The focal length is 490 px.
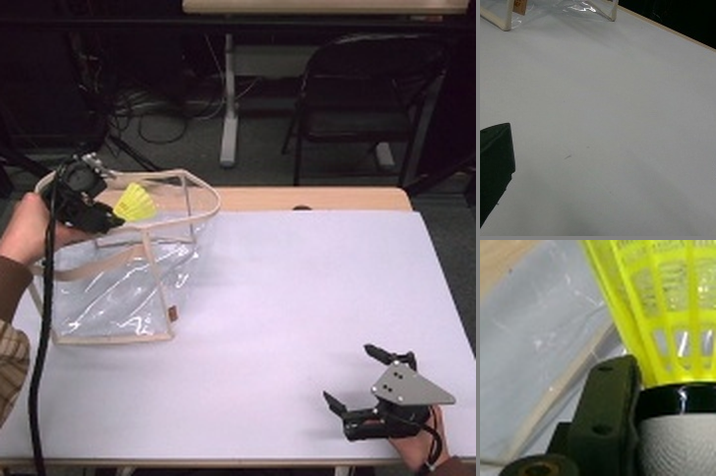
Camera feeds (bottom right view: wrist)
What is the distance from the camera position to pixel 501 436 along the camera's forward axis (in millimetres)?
310

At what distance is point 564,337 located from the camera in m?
0.316

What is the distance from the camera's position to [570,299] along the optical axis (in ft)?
1.060

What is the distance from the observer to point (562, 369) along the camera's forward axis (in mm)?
310

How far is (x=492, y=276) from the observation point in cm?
34.7

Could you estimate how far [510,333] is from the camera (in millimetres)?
330
